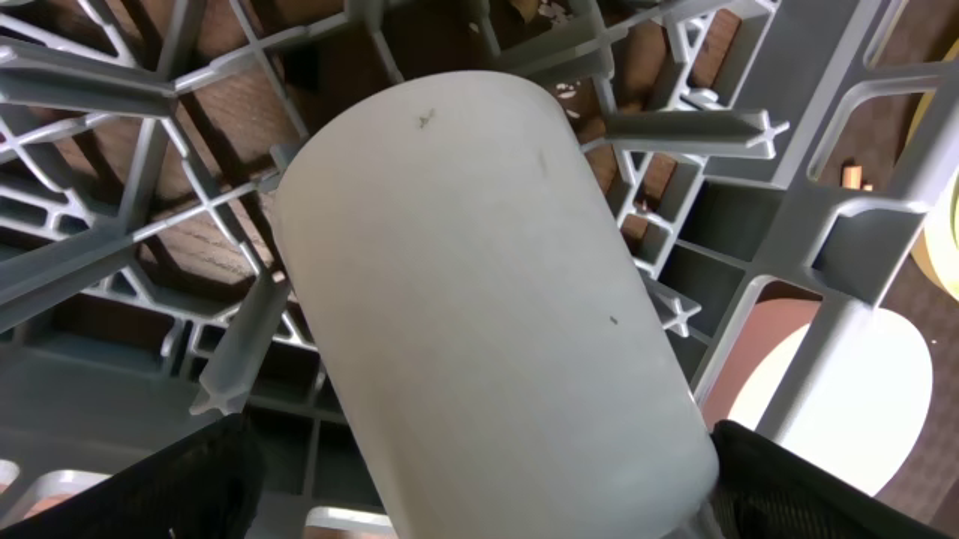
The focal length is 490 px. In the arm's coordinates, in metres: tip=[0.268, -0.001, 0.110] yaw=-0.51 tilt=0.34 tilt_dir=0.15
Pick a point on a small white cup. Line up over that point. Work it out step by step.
Small white cup: at (480, 285)
Spot straight below the gripper: (478, 442)
Error right in the picture ≈ -0.002 m
Error up in the picture ≈ 0.034 m
Picture right, in the arm's axes = (cos(yaw), sin(yaw)) = (cos(-0.51), sin(-0.51)) = (0.873, -0.488)
Picture up, in the arm's axes = (-sin(yaw), cos(yaw)) = (0.488, 0.873)
Move = error right × picture right + error up × picture up = -0.002 × (0.873, -0.488) + 0.034 × (0.488, 0.873) = (0.015, 0.031) m
Target = tip + move = (0.268, -0.001) + (0.015, 0.031) = (0.283, 0.030) m
Length of the move = √(0.015² + 0.031²) = 0.034 m
Lined up before moving (within 0.02 m)? 0.034 ≥ 0.02, so no
